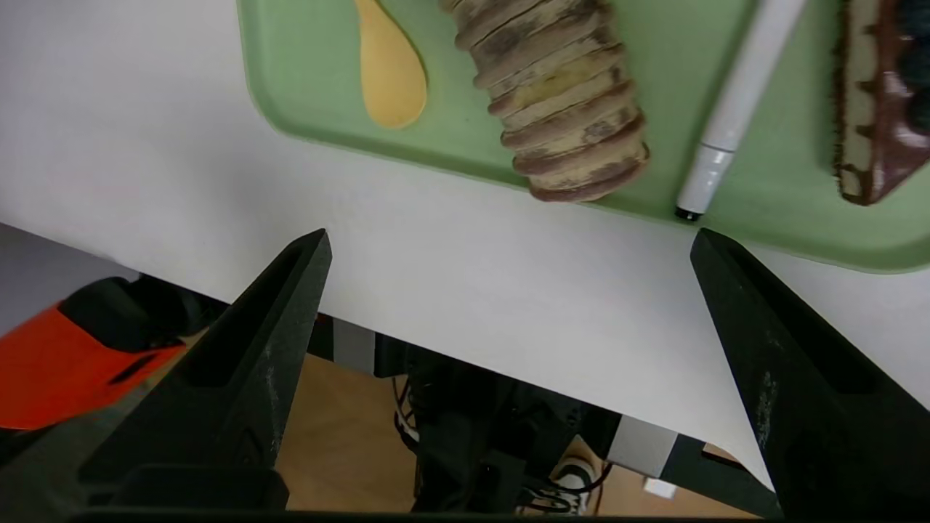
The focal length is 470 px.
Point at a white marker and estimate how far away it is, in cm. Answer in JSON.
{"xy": [718, 140], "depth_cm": 21.3}
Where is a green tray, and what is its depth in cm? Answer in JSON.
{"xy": [779, 208], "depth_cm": 22.7}
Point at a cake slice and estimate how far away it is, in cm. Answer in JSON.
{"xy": [883, 73], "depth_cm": 16.6}
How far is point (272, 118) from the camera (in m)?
0.296
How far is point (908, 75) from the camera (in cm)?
16.2
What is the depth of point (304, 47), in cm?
27.6
